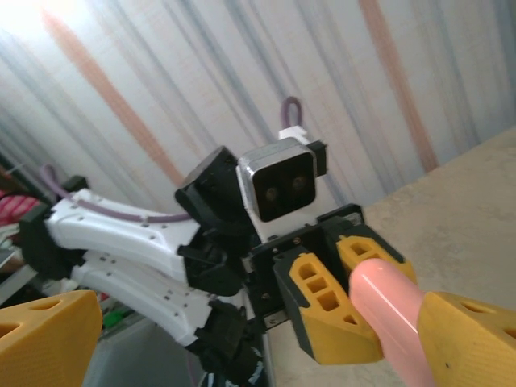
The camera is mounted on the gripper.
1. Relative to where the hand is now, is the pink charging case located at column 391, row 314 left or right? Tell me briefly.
Right!
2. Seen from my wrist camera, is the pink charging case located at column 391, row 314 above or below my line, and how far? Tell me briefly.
Nudge it 3.1 centimetres down.
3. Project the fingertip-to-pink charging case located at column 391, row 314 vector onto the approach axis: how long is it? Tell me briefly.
Around 2.5 centimetres to go.
